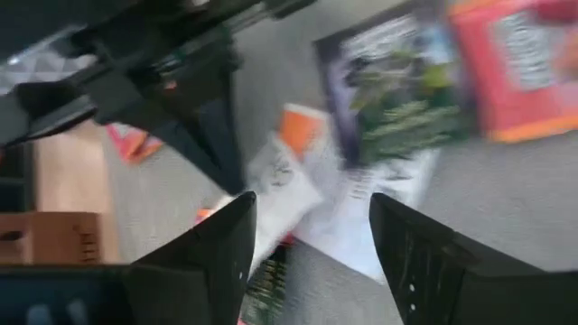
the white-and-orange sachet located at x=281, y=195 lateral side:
left
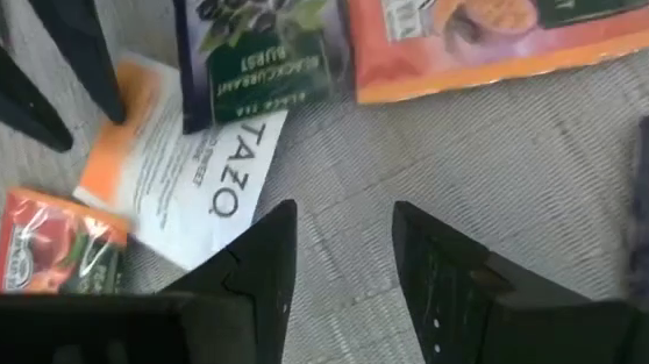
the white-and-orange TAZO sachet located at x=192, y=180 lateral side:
left
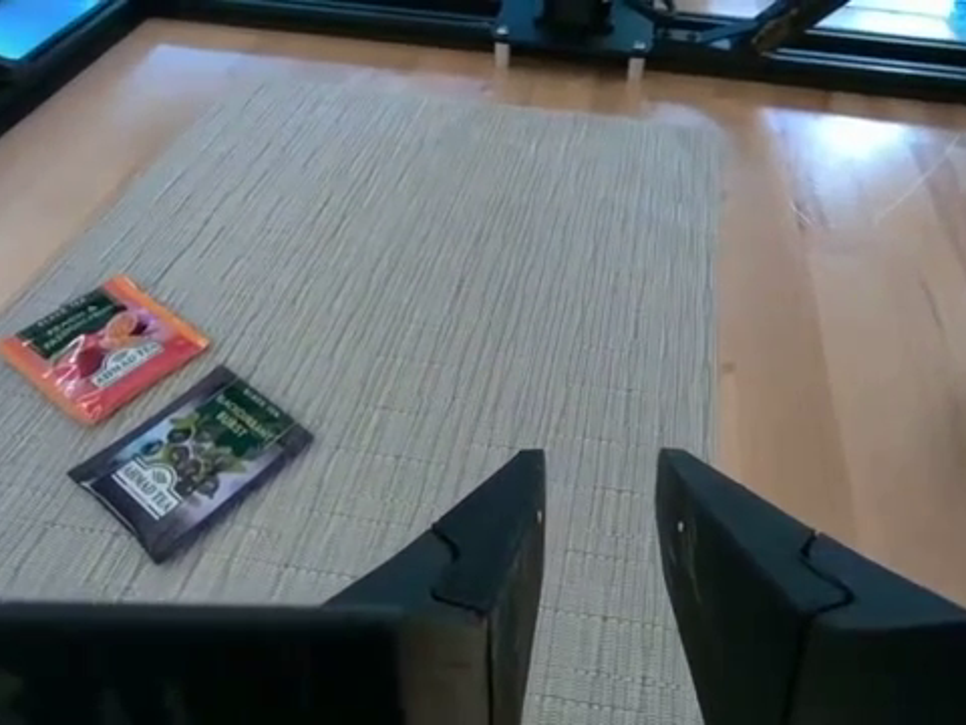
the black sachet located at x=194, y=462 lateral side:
left
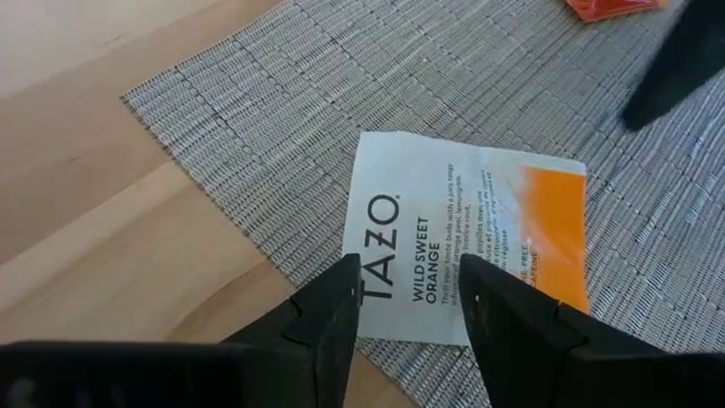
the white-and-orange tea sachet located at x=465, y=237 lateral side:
right
